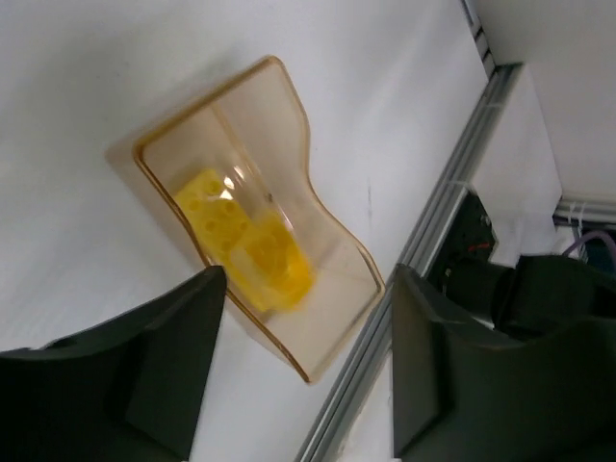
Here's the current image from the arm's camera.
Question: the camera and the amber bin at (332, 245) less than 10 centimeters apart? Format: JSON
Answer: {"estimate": false}

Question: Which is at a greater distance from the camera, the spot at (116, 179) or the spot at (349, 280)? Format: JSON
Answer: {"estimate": "spot at (349, 280)"}

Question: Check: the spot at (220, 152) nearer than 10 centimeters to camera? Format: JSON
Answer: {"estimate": false}

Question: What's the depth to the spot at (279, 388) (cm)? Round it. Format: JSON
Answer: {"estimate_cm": 29}

